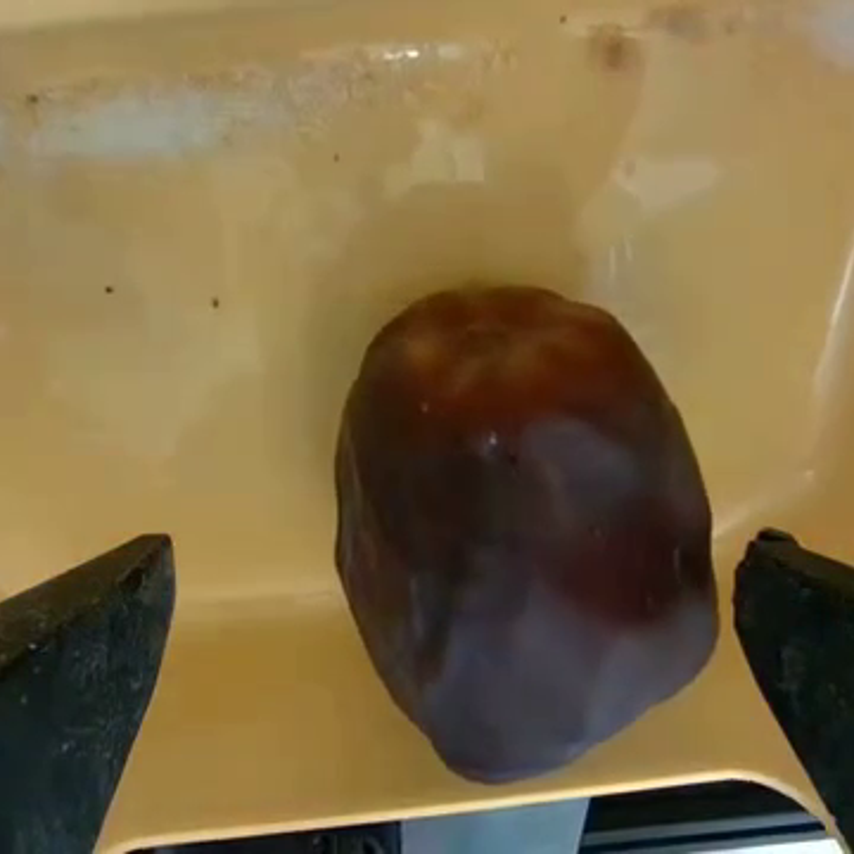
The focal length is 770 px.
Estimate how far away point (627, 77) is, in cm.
11.2
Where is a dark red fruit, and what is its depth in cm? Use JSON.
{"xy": [525, 558], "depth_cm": 9.5}
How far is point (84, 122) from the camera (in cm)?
11.0
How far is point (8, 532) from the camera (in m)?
0.154
